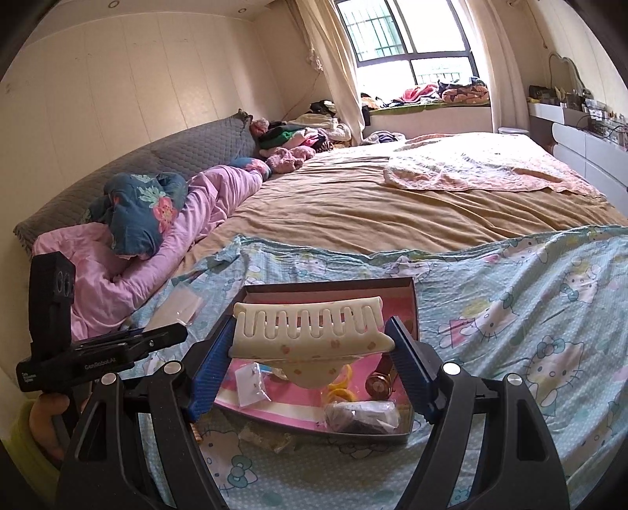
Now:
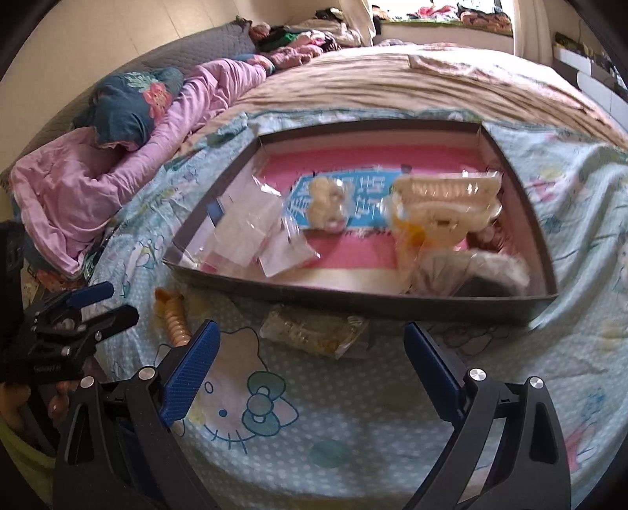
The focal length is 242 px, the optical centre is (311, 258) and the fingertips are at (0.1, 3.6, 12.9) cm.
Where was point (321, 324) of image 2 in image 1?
[271, 435]
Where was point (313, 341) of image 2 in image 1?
[266, 443]
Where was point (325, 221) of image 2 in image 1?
[279, 374]
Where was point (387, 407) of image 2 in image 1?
[304, 479]
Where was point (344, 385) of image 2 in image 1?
[282, 466]
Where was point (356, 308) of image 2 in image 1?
[288, 430]
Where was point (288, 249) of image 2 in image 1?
[256, 390]
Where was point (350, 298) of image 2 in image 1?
[285, 426]
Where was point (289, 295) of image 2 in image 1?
[254, 419]
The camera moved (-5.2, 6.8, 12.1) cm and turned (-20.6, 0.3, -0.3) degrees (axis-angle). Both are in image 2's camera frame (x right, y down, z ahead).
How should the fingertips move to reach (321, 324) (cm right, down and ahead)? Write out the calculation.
In image 1: (271, 435)
Lens distortion: too large to triangulate
Depth by eye: about 13.7 cm
Right of the camera: about 0.5 cm
Down from the camera: about 3.9 cm
Offset = (right, down, depth) - fingertips = (0.5, 3.9, 13.7) - (0.1, 3.6, 12.9) = (0.4, 0.3, 0.8) cm
Between the fingers? maybe
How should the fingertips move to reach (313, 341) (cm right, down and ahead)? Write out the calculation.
In image 1: (266, 443)
Lens distortion: too large to triangulate
Depth by eye: about 13.2 cm
Right of the camera: about 0.1 cm
Down from the camera: about 4.8 cm
Offset = (right, down, depth) - fingertips = (0.1, 4.8, 13.2) - (0.1, 3.6, 12.9) = (0.0, 1.2, 0.3) cm
Between the fingers? maybe
